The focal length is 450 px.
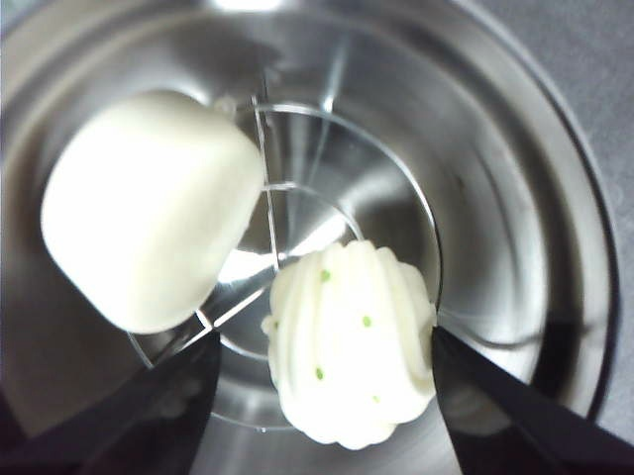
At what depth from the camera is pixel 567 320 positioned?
0.151 meters

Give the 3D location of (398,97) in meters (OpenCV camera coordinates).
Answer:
(0.028, -0.052, 0.168)

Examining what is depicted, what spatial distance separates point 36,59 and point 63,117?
0.016m

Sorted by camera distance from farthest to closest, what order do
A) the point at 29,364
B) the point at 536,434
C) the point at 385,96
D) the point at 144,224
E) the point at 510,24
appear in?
the point at 510,24 > the point at 385,96 > the point at 29,364 > the point at 144,224 > the point at 536,434

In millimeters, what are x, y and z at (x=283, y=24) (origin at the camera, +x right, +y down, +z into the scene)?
(-13, -66, 139)

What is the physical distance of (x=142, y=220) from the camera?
0.344 feet

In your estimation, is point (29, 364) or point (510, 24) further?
point (510, 24)

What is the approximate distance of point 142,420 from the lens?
0.080m

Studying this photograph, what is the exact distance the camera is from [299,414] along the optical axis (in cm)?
12.4

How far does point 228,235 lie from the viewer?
124mm

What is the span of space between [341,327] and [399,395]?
0.077 feet

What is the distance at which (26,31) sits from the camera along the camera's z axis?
0.106 m

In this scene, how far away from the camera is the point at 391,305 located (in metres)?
0.119

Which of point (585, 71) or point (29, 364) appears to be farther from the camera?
point (585, 71)

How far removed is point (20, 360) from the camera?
13.5 centimetres

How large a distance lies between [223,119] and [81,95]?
0.130 ft

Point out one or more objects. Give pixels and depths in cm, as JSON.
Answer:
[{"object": "smooth pillow-shaped bun", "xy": [149, 208], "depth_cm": 10.5}, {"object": "small steamer", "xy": [515, 198], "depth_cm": 16.7}, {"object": "pleated bun", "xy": [353, 346], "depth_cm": 11.9}]

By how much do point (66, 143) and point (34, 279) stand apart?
0.044 meters
